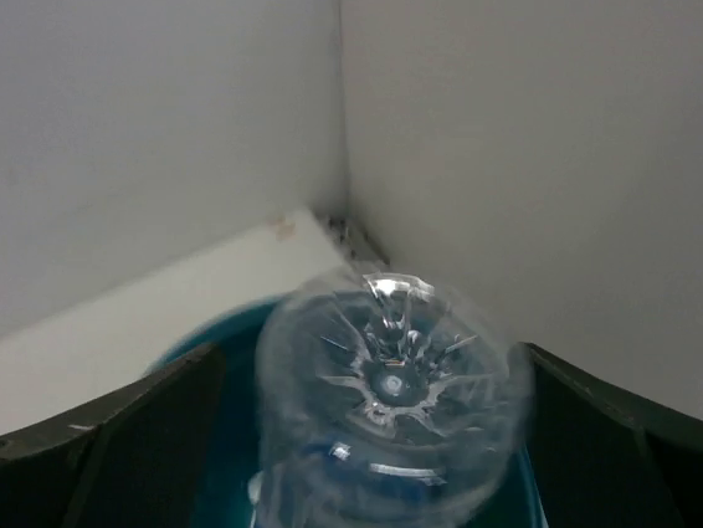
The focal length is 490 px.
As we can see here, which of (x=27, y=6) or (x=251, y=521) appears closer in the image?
(x=27, y=6)

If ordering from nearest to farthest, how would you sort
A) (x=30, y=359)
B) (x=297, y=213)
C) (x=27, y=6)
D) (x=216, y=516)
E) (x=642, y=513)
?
(x=642, y=513) < (x=27, y=6) < (x=216, y=516) < (x=30, y=359) < (x=297, y=213)

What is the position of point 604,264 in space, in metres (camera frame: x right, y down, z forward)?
(0.187, 0.000, 0.352)

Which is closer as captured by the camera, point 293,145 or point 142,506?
point 142,506

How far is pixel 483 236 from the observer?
1.549 ft

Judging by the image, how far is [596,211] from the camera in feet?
1.107

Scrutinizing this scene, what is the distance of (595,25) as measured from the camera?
278mm

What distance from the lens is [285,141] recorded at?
606 mm

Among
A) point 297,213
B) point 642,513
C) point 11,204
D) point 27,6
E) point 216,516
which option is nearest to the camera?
point 642,513

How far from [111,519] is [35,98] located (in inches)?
17.38

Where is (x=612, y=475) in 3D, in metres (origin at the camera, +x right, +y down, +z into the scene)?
(0.047, 0.038, 0.084)

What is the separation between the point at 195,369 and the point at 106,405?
3.2cm

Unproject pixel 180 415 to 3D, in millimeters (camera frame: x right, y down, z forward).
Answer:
(-41, 36, 118)

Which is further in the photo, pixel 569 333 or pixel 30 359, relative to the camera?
pixel 30 359

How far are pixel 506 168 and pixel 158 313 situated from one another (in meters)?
0.446

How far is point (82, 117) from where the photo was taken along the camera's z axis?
0.452 meters

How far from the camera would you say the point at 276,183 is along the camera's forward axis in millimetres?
651

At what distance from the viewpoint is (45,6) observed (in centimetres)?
38.0

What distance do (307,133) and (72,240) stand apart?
0.294 m

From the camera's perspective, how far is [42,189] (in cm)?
48.1

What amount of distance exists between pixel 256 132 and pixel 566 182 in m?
0.360

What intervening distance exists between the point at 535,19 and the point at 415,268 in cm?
36.6

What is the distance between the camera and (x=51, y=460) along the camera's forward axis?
71 mm
